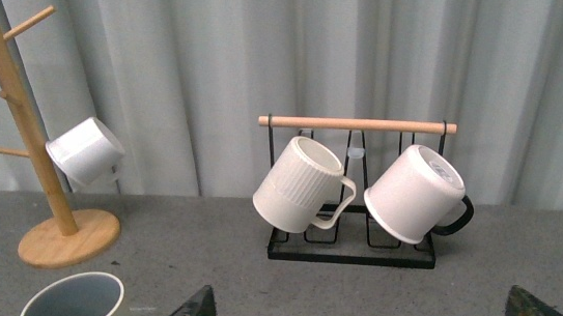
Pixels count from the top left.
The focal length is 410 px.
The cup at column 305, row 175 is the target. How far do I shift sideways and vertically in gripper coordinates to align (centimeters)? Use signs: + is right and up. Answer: [-2.5, -14.2]
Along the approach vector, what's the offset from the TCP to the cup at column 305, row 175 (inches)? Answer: 14.0
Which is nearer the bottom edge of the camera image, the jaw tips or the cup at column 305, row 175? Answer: the jaw tips
